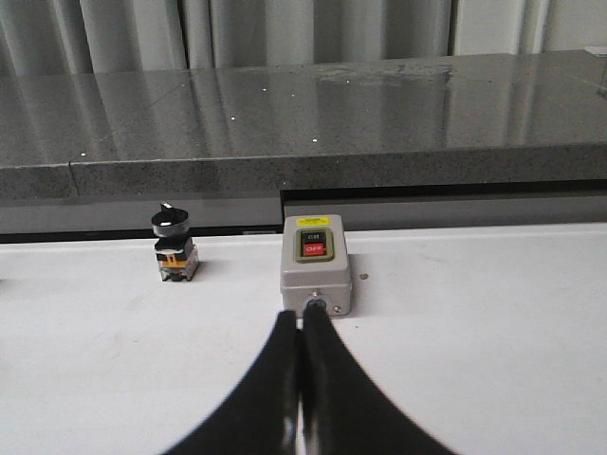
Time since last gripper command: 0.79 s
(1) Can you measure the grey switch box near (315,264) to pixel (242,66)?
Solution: 727 mm
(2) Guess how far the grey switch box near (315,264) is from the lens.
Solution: 384 mm
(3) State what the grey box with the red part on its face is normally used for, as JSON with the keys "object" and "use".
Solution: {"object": "switch box", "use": "turning electrical equipment on or off"}
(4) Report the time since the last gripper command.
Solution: 0.79 s
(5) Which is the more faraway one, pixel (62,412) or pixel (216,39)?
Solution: pixel (216,39)
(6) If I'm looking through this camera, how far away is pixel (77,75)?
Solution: 1015 mm
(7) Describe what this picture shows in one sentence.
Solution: A dark gripper reaches in from the bottom edge over a white surface holding a grey box with red and yellow markings and a small black, orange and white object, with a dark stone-like slab behind them.
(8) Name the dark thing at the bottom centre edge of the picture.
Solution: The gripper's fingers
